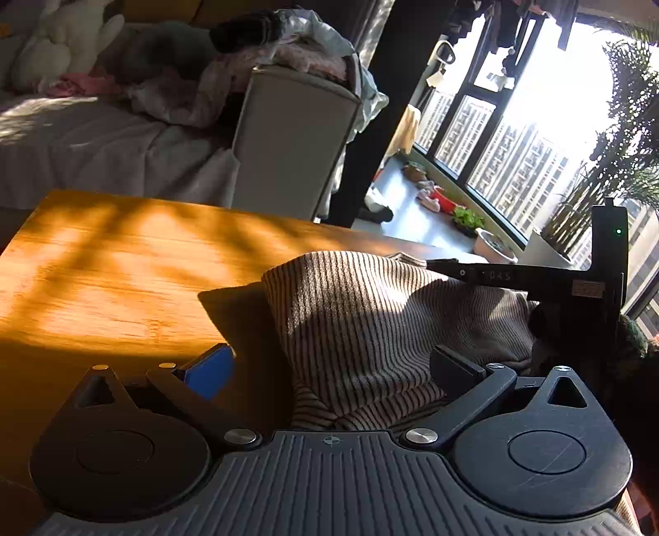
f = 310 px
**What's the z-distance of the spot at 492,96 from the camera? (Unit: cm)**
230.9

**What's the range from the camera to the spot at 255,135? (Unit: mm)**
590

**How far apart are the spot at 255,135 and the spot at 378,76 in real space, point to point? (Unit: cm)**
68.0

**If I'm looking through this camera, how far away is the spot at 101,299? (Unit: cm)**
16.2

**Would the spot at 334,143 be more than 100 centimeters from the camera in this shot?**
no

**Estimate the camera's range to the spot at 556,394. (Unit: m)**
0.071

